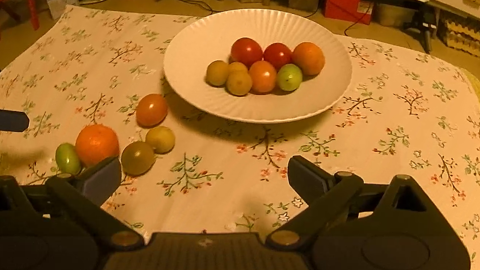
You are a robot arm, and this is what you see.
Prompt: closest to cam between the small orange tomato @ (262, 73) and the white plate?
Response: small orange tomato

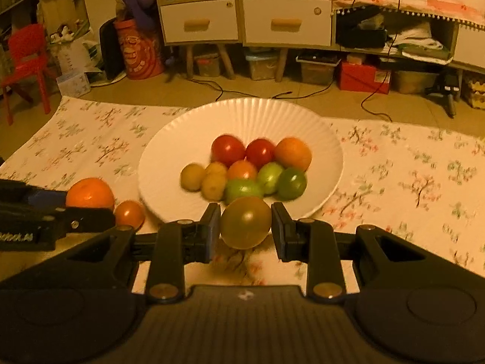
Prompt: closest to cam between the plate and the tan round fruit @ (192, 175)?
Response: tan round fruit

